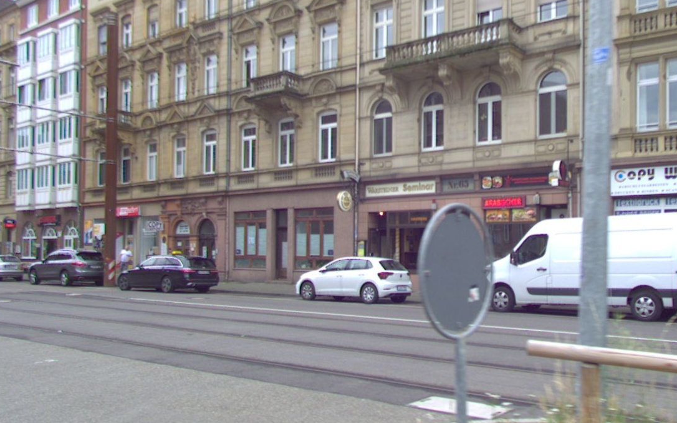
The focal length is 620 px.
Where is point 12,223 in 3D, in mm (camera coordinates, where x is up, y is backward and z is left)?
(-922, -45981, 22232)

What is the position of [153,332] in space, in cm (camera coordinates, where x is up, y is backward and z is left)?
(-208, -1128, 320)

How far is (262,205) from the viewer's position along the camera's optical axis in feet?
96.4

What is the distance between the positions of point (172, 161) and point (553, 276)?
24.2m

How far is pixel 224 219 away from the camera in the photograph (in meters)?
31.0

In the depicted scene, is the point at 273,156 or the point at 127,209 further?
the point at 127,209

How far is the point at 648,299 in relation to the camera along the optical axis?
13300 mm

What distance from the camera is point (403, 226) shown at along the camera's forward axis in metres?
23.9

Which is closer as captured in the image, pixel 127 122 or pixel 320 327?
pixel 320 327

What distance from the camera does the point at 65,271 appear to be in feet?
101

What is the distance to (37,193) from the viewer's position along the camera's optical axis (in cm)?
4315

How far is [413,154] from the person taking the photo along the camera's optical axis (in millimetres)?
23868

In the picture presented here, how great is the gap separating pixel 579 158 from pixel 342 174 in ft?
33.7

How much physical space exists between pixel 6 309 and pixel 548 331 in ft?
44.4

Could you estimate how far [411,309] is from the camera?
16.2m

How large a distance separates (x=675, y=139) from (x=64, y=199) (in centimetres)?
3545

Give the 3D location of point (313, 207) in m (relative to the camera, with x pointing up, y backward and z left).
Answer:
(0.14, -27.29, 1.02)

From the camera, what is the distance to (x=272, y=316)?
46.1 feet

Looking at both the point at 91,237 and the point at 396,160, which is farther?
the point at 91,237

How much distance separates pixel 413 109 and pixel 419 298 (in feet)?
24.2

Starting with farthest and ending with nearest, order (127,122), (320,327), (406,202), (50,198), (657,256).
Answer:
(50,198), (127,122), (406,202), (657,256), (320,327)

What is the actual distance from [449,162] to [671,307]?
35.8 feet

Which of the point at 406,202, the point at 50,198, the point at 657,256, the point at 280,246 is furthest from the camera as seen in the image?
the point at 50,198
